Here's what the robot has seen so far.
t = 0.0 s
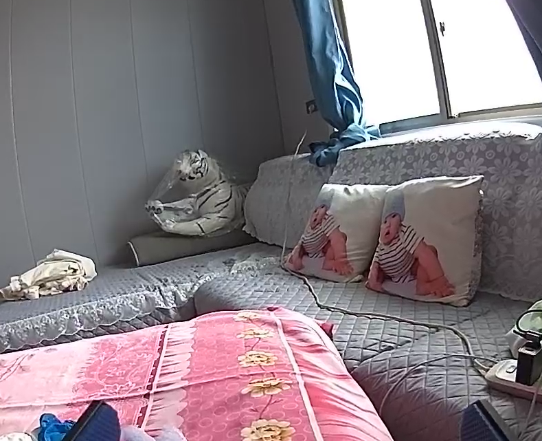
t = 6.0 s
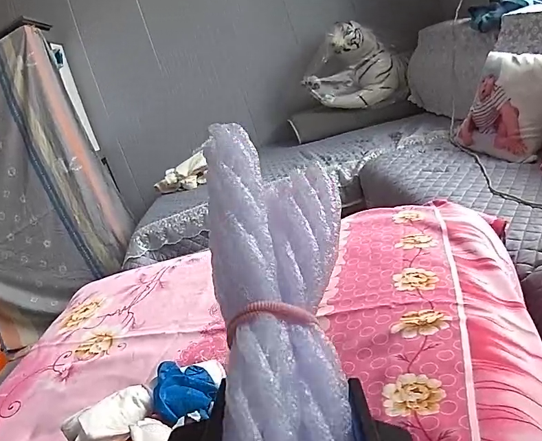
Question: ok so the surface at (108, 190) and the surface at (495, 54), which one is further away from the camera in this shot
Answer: The surface at (108, 190)

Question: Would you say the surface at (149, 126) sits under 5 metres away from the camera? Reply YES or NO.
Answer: YES

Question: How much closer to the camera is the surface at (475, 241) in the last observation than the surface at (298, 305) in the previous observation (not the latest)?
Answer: 0.68 metres

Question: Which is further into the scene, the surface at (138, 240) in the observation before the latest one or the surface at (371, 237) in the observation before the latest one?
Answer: The surface at (138, 240) in the observation before the latest one

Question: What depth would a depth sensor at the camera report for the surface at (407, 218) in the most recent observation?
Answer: 0.59 metres

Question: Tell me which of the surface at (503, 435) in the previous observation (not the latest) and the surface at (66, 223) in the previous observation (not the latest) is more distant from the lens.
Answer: The surface at (66, 223) in the previous observation (not the latest)

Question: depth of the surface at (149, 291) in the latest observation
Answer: 0.67 metres

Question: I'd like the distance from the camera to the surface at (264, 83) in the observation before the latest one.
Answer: 2.89 metres

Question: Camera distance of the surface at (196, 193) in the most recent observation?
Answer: 1.89 metres

